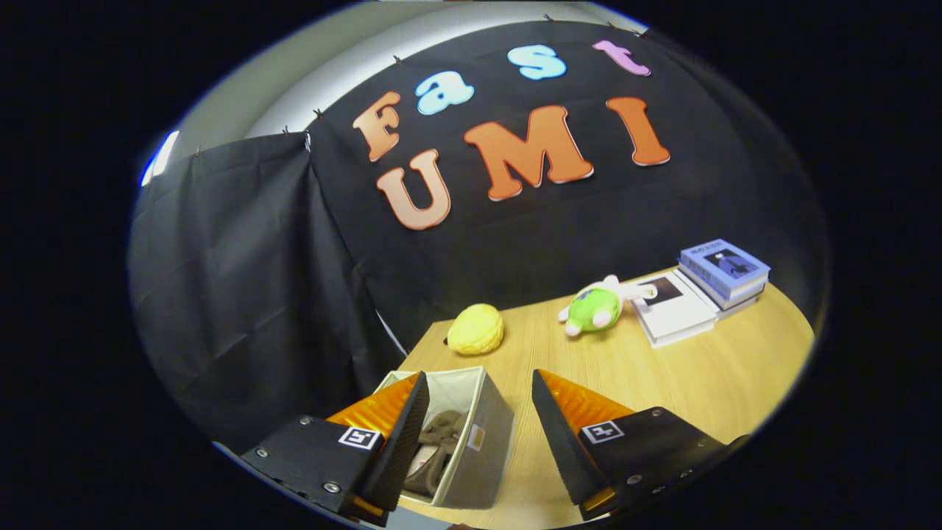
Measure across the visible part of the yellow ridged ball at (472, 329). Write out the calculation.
Real span ≈ 13.8 cm
Opposite edges: (450, 329), (503, 329)
Span in pixels = 503 − 450 = 53 px
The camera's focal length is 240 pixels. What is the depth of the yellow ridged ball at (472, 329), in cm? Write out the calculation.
Depth = focal length × real span / span in pixels = 240 × 13.8 / 53 = 62.5 cm
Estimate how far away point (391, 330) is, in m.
1.179
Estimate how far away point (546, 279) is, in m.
0.812
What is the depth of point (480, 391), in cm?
27.6
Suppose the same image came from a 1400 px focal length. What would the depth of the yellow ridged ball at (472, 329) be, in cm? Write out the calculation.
Depth = focal length × real span / span in pixels = 1400 × 13.8 / 53 = 364.5 cm
